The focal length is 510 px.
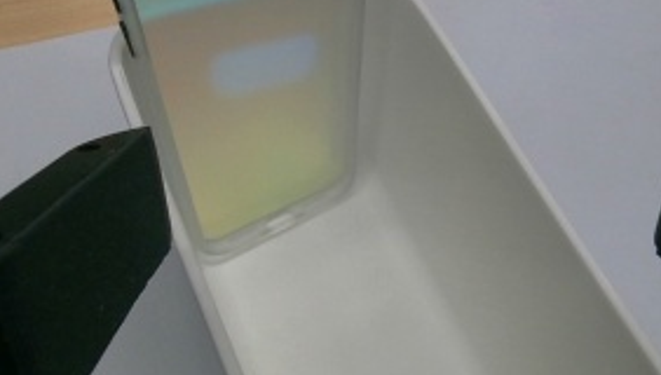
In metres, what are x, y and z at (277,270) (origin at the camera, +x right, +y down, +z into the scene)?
(-0.021, 0.035, 0.213)

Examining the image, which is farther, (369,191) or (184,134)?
(369,191)

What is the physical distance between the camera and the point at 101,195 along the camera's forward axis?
2.99 inches

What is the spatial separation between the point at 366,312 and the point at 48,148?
15.4cm

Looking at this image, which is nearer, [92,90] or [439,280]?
[439,280]

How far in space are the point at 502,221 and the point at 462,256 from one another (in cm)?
3.7

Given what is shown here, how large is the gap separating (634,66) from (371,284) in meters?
0.226

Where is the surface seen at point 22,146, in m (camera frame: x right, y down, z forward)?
(-0.132, -0.017, 0.230)

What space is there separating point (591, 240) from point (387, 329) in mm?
115

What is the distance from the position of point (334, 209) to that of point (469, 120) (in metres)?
0.089

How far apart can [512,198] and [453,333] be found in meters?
0.079

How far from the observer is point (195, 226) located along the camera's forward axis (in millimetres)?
205

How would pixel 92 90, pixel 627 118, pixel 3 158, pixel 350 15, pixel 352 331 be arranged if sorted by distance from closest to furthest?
pixel 350 15 → pixel 352 331 → pixel 3 158 → pixel 92 90 → pixel 627 118

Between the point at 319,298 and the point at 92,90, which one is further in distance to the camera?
the point at 92,90

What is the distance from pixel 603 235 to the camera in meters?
0.241

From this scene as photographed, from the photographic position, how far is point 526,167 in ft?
0.459

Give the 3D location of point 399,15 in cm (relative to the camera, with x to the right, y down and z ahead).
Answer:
(2.4, -5.9, 17.4)

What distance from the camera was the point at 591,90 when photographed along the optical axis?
28.7 cm

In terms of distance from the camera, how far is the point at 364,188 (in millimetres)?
234

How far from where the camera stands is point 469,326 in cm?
20.0

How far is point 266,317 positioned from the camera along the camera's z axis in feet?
0.668

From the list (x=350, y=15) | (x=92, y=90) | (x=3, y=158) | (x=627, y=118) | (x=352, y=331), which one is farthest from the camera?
(x=627, y=118)

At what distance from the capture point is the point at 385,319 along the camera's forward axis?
20.7 centimetres
